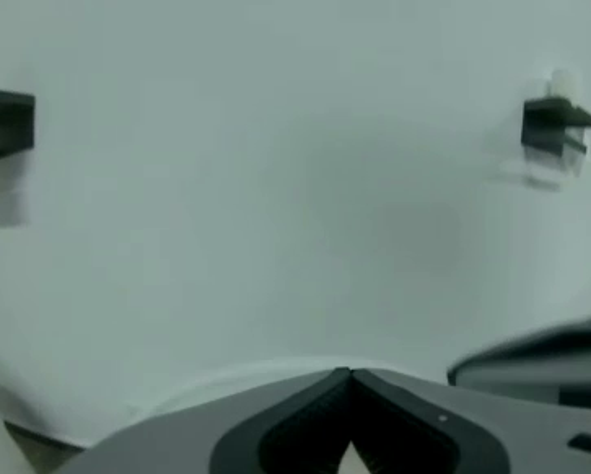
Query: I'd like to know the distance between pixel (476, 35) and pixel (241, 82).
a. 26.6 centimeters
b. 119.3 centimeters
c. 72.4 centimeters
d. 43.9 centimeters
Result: d.
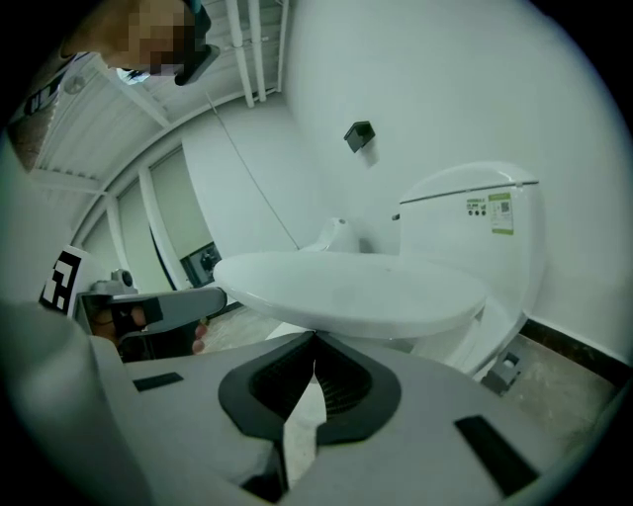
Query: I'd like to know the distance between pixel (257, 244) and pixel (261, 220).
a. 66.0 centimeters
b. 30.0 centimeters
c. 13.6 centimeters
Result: b.
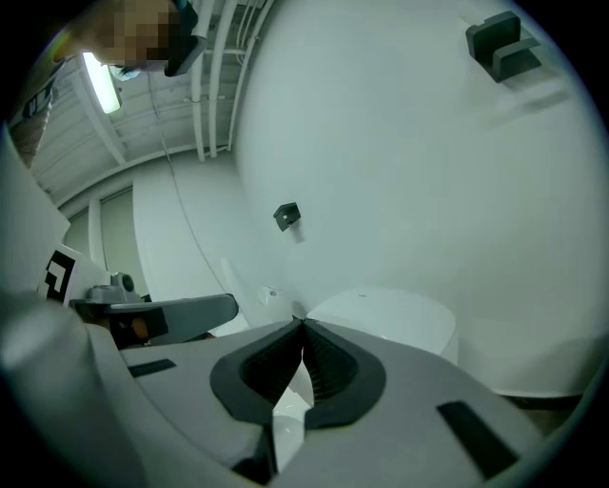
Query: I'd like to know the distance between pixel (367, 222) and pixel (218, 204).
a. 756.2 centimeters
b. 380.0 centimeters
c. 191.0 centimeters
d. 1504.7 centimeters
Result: c.
